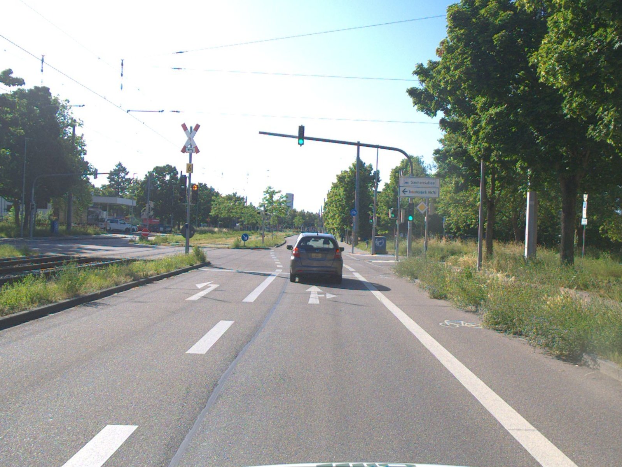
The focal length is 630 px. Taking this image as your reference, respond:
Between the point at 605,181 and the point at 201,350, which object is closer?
the point at 201,350

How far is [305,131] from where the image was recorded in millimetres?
28007

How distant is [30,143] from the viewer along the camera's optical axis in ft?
195

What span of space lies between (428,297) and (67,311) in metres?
8.73

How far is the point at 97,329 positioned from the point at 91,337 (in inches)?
25.9

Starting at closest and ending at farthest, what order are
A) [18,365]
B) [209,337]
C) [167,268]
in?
[18,365], [209,337], [167,268]

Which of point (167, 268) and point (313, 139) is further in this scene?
point (313, 139)

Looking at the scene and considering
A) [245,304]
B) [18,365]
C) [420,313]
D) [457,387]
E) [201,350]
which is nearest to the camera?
[457,387]

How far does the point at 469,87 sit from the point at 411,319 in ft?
35.8

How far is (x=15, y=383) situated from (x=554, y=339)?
6349 millimetres

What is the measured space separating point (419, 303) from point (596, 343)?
714 centimetres

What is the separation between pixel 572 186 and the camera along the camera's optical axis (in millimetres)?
21701

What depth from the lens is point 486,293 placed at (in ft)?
40.8

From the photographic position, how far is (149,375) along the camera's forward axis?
675 centimetres

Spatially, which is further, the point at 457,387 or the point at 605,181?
the point at 605,181

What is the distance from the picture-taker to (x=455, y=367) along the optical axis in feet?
24.3

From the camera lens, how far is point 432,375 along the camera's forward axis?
7.05 m

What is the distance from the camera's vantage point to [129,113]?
24.5m

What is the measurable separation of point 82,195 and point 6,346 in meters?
67.2

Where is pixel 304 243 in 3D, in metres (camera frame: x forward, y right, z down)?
(20.67, -0.19, 0.31)

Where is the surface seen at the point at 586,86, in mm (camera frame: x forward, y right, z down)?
(12037, 5363, -2718)

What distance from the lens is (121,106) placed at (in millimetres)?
24455

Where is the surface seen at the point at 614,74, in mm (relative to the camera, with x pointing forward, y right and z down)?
(10950, 5385, -2682)
